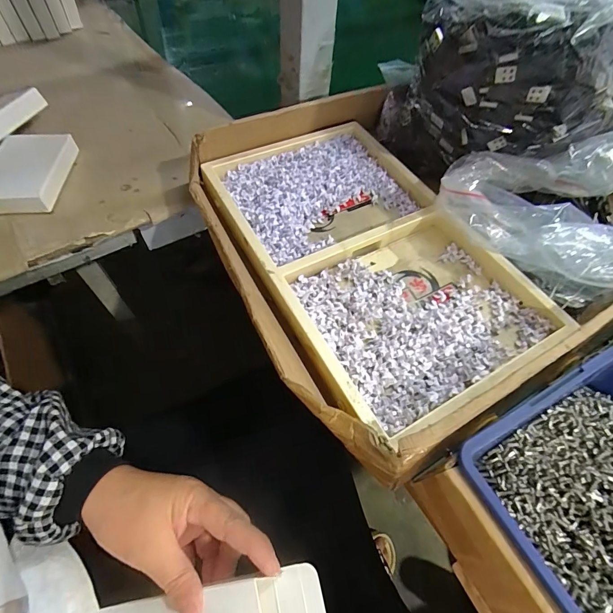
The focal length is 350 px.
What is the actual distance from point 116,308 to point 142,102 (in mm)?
312

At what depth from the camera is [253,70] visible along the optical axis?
68.8 cm

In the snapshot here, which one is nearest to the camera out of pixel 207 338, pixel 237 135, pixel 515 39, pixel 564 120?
pixel 515 39

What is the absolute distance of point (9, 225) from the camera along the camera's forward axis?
13.90 inches

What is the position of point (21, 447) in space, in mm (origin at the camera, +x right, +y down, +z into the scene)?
(-194, 96, 237)

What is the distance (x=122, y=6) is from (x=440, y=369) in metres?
1.029

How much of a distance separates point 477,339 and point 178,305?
1.156 meters

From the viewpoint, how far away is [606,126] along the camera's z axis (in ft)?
1.069

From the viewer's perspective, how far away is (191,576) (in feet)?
0.742

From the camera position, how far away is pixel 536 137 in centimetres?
31.9

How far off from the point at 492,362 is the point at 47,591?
368mm

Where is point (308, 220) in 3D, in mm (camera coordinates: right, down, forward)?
(2, -85, 344)

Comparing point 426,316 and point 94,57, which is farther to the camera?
point 94,57

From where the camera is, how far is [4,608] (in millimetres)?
186

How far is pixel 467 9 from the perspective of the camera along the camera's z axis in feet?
0.908

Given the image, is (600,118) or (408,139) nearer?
(600,118)

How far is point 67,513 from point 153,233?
274 millimetres

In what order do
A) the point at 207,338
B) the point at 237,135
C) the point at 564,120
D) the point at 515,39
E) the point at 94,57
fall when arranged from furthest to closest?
1. the point at 207,338
2. the point at 94,57
3. the point at 237,135
4. the point at 564,120
5. the point at 515,39

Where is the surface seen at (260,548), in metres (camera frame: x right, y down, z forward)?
(-0.029, 0.154, 0.221)

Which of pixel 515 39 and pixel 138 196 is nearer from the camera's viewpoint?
pixel 515 39

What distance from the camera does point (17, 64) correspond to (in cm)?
56.1

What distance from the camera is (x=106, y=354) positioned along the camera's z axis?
44.28 inches

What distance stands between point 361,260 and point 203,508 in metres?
0.234
